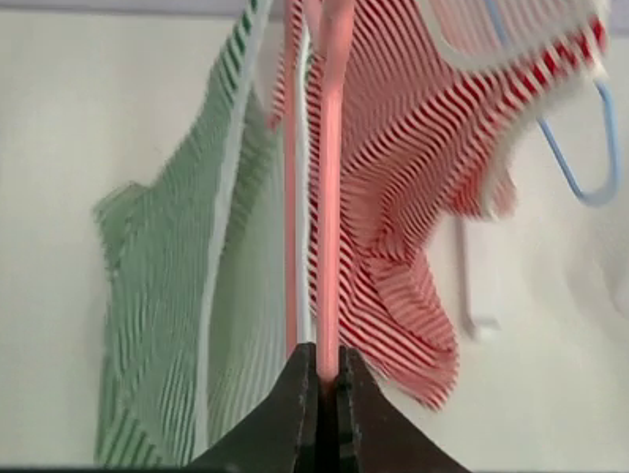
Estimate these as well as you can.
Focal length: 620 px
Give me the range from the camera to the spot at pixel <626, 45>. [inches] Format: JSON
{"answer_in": 33.3}
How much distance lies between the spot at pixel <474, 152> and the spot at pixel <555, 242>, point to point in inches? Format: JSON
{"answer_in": 11.9}
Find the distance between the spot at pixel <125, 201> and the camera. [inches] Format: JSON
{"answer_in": 24.1}
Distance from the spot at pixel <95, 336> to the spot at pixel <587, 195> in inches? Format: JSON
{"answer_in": 21.8}
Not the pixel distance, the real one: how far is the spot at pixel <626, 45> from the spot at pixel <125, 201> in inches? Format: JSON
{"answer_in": 27.5}
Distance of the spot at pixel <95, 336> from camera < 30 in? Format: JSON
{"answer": true}
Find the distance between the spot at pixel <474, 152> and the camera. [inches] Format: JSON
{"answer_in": 17.1}
